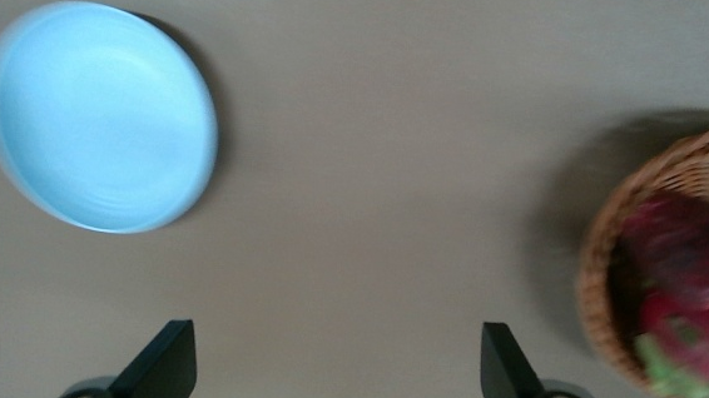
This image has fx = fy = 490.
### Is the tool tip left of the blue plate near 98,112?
no

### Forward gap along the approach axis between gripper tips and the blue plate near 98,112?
approximately 274 millimeters

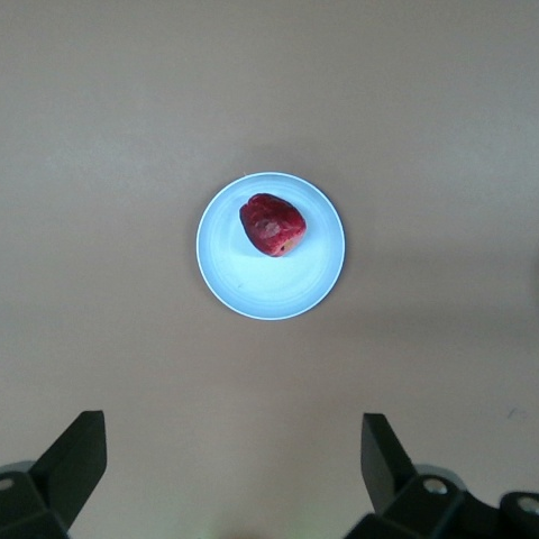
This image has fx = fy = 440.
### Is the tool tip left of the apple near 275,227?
yes

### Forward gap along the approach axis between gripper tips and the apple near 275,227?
approximately 378 millimeters

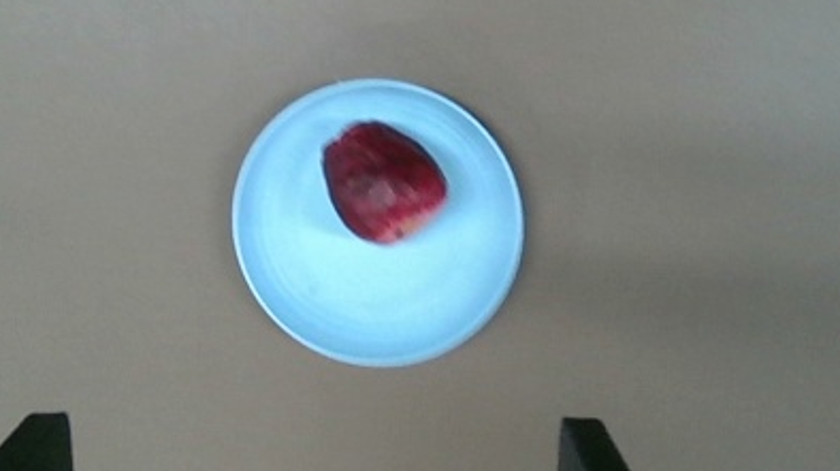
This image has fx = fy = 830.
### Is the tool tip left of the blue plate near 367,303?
yes

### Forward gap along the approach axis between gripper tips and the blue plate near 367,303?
approximately 425 millimeters

